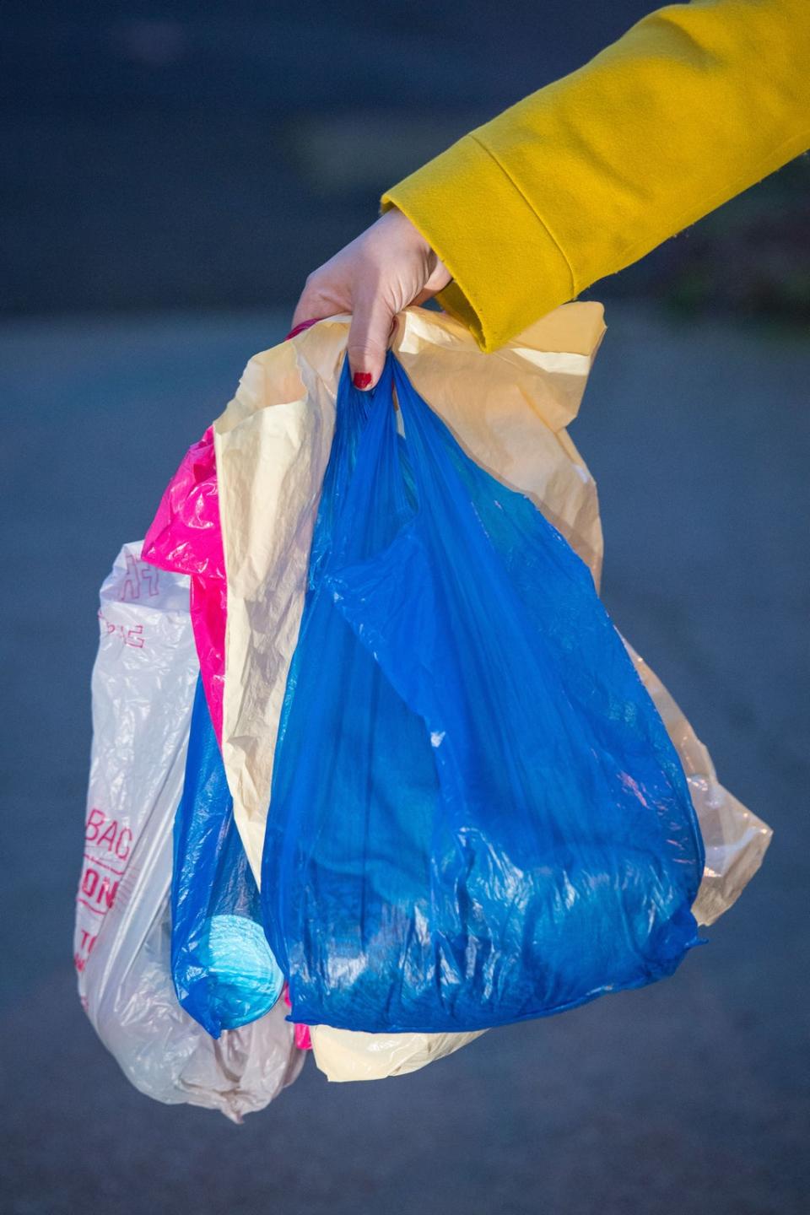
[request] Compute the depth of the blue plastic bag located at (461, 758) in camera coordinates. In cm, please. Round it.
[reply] 115 cm
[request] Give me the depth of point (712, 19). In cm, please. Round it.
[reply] 115 cm
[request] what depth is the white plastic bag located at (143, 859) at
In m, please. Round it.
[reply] 1.31 m
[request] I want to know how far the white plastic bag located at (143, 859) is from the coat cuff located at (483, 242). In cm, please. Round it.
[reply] 50 cm
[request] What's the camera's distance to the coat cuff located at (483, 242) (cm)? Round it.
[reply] 113 cm
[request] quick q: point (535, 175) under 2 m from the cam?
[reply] yes
